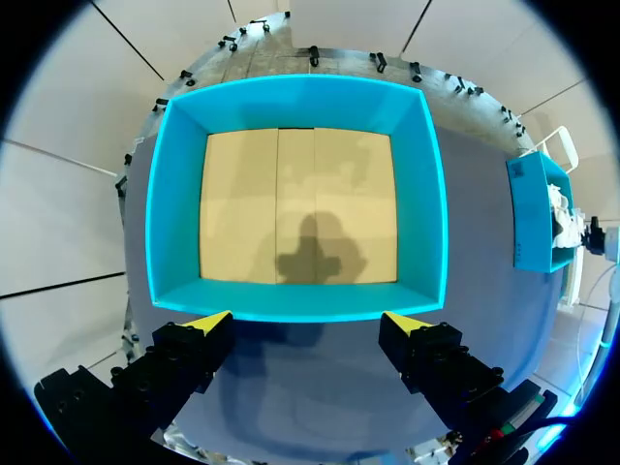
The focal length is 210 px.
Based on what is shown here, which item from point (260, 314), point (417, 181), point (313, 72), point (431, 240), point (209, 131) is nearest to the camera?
point (260, 314)

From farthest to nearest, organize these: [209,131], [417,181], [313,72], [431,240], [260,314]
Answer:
[313,72], [209,131], [417,181], [431,240], [260,314]

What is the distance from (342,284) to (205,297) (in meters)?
0.218

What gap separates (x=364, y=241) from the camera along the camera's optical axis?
13.38 inches

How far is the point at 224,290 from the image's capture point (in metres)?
0.282

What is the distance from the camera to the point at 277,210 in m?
0.340

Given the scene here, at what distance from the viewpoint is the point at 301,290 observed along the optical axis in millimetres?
304

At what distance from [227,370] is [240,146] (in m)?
0.451

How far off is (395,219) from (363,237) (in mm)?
69

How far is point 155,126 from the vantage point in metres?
1.081

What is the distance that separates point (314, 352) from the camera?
1.124 feet

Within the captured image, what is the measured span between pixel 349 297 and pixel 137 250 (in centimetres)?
45.0

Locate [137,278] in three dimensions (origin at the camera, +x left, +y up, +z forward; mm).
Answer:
(393, -95, 341)

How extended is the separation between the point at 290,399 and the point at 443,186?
0.483m

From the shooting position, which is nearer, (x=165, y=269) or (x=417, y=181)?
(x=165, y=269)

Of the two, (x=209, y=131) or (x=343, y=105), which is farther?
(x=209, y=131)

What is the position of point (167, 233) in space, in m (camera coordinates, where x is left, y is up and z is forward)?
(0.201, 0.005, 0.241)

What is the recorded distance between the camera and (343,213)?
1.114ft

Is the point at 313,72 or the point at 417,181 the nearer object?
the point at 417,181

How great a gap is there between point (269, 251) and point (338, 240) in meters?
0.116

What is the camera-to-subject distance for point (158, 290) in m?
0.211

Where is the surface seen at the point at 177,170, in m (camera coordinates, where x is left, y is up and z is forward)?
(0.202, 0.104, 0.258)

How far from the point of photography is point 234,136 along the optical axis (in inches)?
13.28
